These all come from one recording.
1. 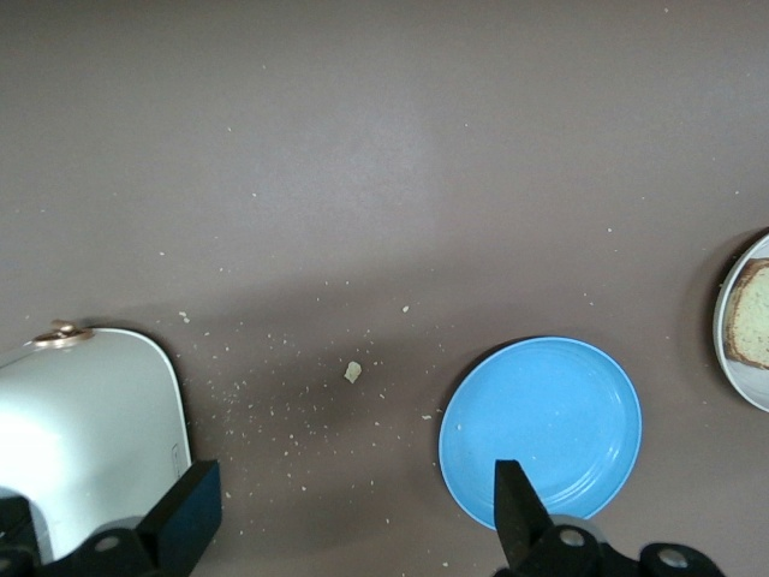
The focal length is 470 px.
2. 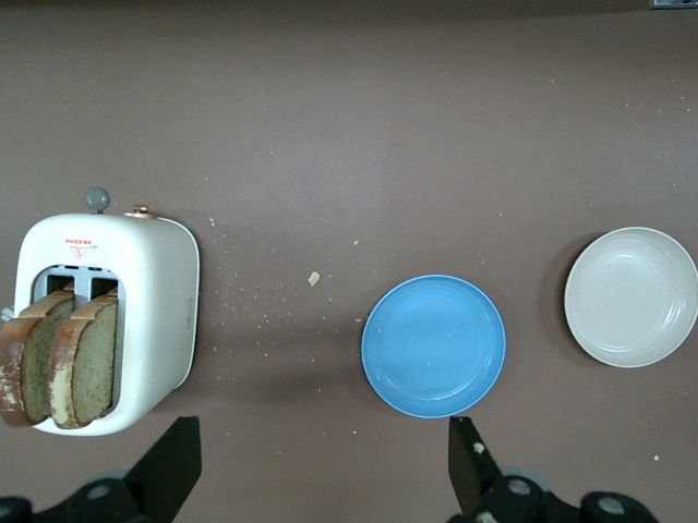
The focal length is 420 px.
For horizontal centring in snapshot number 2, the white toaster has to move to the right.
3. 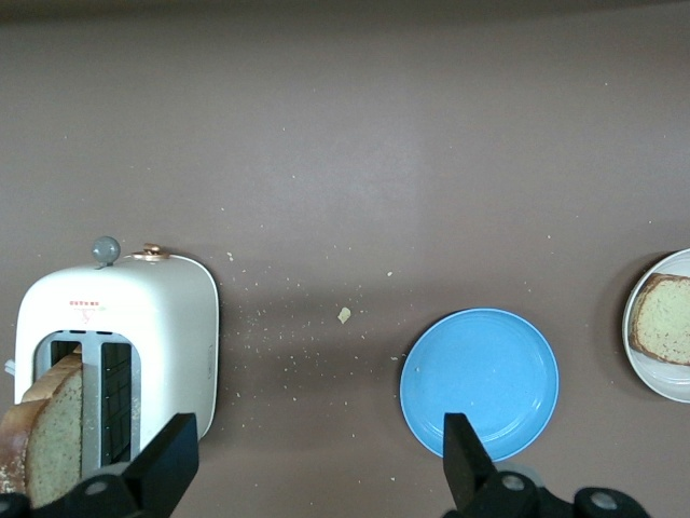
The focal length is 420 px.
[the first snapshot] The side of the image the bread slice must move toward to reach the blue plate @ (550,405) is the left.
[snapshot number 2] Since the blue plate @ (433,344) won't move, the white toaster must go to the right in the image to meet it.
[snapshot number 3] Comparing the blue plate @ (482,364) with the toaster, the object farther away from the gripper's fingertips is the blue plate.
